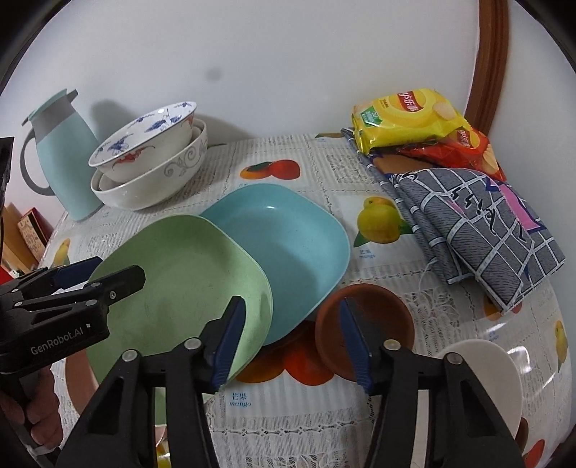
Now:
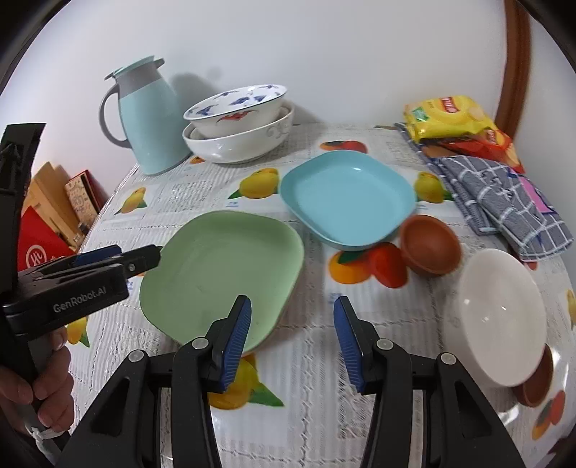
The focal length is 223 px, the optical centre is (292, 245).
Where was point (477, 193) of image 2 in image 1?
[446, 230]
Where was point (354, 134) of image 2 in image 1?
[287, 150]
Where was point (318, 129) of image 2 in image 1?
[246, 147]
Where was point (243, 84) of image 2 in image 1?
[161, 104]
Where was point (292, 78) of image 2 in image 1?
[214, 89]
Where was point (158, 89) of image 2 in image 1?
[71, 126]
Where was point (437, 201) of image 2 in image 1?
[391, 239]
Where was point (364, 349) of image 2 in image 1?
on the gripper
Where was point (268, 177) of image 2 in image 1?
hidden
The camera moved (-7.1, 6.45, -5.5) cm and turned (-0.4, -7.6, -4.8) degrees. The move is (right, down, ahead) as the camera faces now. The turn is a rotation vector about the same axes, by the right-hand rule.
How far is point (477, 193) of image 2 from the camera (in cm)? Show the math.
In image 1: (446, 230)
Lens distortion: too large to triangulate
Estimated depth ≈ 20.4 cm
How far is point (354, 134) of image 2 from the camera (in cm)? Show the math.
In image 1: (287, 150)
Lens distortion: too large to triangulate
Estimated depth ≈ 38.6 cm
